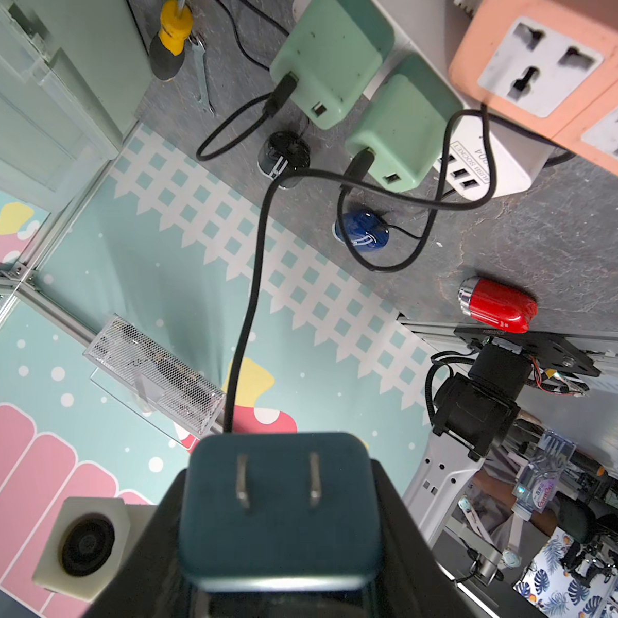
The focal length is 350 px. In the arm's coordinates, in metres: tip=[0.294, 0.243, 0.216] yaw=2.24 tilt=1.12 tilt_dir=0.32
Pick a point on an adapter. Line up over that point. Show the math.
Adapter: pixel (279, 509)
Going straight down, the gripper lands: above the image
Gap right in the image ≈ -0.003 m
Gap up in the image ≈ 0.023 m (measured in the arm's xy plane; from this camera angle, the point appears below the landing spot)
Image right, in the arm's axes = (cos(yaw), sin(yaw)) = (cos(2.24), sin(2.24)) = (-0.620, 0.784)
Image up, in the arm's axes = (-sin(yaw), cos(yaw)) = (-0.784, -0.620)
Move = gap right × image right + gap up × image up = -0.003 × (-0.620, 0.784) + 0.023 × (-0.784, -0.620) = (-0.016, -0.017) m
New position = tip + move = (0.294, 0.243) + (-0.016, -0.017) = (0.278, 0.226) m
Distance to move = √((-0.016)² + (-0.017)²) = 0.023 m
Lined up to begin with (within 0.02 m)? 0.023 ≥ 0.02, so no
